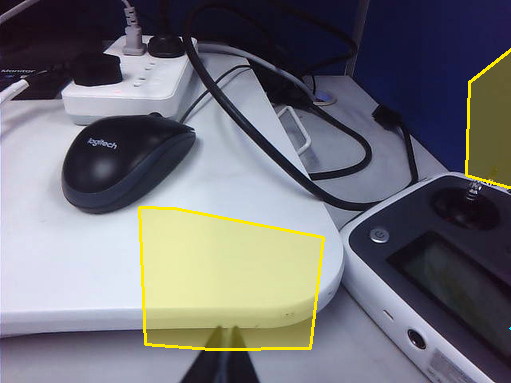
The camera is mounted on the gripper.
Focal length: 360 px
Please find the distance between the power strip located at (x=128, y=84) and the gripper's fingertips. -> That's about 26.9 centimeters.
